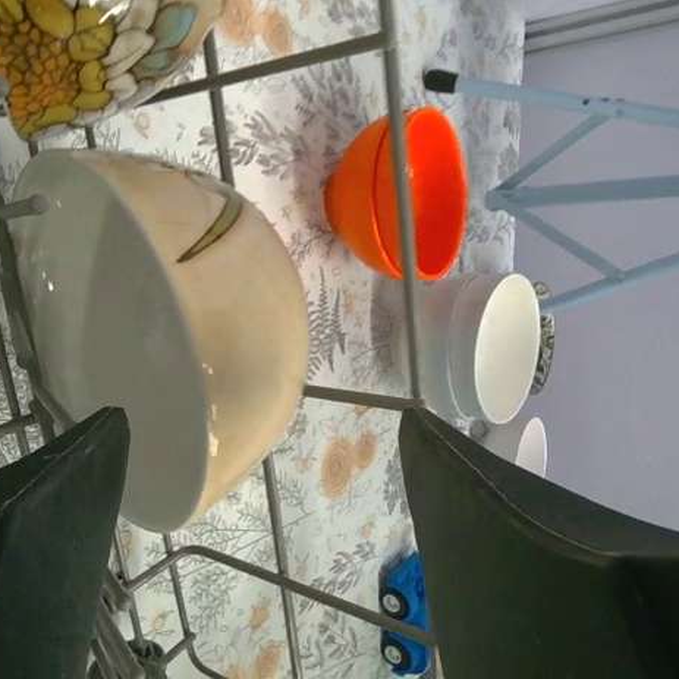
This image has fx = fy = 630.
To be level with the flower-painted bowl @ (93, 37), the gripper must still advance 6.0 cm.
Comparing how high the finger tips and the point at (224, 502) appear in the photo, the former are higher.
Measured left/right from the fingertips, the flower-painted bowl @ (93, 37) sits 3.9 cm to the left.
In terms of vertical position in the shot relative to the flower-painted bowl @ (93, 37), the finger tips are further down.
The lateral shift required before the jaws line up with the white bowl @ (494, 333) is 17.4 cm to the right.
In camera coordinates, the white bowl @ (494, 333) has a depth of 49.4 cm.
